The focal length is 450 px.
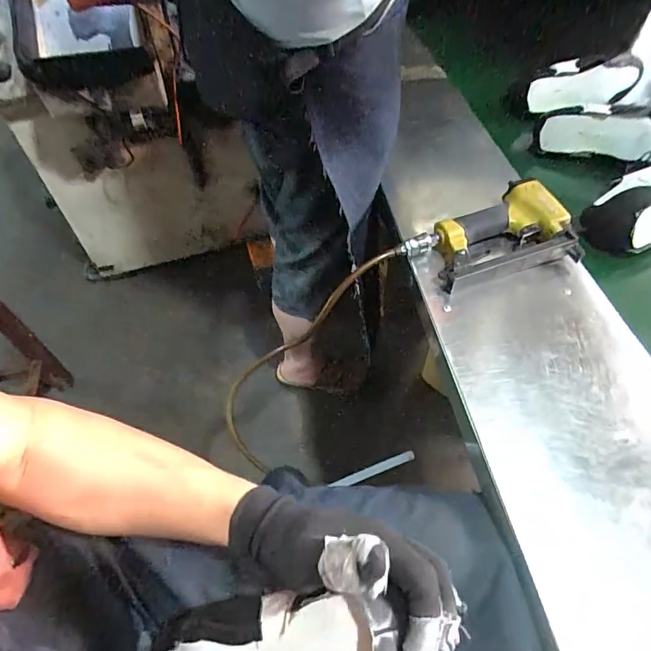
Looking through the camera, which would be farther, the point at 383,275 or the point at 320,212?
the point at 383,275

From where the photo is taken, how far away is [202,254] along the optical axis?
4.642ft

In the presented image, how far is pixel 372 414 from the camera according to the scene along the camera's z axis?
1.245 m

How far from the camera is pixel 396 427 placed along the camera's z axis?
1.233 m

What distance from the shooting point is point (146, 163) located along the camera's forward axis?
1.163 metres

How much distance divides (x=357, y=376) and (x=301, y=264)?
1.474 ft

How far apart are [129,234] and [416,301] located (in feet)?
2.850

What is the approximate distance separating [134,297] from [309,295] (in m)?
0.831

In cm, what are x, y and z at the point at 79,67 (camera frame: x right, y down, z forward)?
(-45.0, -47.4, 83.8)

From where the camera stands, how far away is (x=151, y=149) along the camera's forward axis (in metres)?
1.126

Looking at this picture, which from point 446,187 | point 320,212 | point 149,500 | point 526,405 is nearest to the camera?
point 149,500

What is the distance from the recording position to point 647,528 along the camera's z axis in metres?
0.383

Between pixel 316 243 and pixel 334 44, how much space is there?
33.8 cm

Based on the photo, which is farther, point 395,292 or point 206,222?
point 206,222

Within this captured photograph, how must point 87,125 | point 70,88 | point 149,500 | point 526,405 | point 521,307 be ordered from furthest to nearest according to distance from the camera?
point 87,125
point 70,88
point 521,307
point 526,405
point 149,500

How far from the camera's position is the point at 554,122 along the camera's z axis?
0.741 m

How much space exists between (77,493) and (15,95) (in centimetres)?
103.2

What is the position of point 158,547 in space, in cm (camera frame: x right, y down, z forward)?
(-15.2, 20.3, 42.1)

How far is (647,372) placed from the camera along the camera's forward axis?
0.474m

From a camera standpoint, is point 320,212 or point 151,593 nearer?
point 151,593

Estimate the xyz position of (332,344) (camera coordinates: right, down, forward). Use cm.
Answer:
(2.1, 4.9, 119.3)

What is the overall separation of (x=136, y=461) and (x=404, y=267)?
0.801 meters

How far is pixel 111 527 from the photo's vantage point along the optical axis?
34.4 centimetres
